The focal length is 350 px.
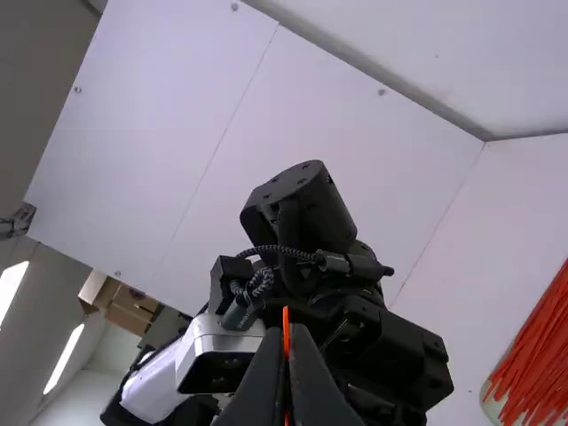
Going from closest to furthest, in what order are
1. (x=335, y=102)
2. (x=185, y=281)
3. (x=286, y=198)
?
(x=286, y=198), (x=335, y=102), (x=185, y=281)

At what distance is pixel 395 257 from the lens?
3.009 ft

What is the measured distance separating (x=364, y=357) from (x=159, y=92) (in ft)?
2.833

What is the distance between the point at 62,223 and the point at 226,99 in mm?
541

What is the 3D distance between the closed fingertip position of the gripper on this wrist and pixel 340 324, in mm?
96

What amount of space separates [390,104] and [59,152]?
0.855 m

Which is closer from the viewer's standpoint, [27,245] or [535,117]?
[535,117]

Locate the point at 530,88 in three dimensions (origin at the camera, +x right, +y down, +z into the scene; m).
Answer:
(0.439, -0.231, 0.617)

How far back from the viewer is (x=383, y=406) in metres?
0.176

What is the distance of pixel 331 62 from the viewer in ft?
2.808

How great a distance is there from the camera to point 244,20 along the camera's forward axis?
2.769ft

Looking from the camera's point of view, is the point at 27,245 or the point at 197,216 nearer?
the point at 197,216

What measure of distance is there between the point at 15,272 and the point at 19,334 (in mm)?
847

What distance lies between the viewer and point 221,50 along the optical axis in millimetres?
853

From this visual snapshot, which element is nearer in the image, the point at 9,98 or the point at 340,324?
the point at 340,324

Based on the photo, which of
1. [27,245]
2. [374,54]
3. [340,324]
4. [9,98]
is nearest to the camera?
[340,324]

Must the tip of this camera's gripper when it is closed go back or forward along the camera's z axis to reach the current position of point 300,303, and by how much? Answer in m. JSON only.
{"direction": "forward", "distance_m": 0.106}

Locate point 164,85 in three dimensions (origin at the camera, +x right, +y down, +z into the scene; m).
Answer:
(-0.301, -0.328, 0.864)

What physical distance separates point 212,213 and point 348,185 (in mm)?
357

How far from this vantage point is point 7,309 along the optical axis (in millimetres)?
2978

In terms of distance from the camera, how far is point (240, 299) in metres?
0.172

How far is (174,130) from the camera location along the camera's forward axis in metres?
0.877

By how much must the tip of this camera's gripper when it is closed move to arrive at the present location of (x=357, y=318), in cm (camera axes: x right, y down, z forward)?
(3.6, 1.7, 8.3)

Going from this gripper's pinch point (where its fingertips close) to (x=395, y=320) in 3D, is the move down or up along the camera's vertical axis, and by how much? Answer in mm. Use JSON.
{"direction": "down", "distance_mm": 20}

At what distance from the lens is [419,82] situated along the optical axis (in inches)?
32.59

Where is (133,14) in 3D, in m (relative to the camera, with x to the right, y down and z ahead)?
(-0.372, -0.497, 0.846)

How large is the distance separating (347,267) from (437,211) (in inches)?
29.92
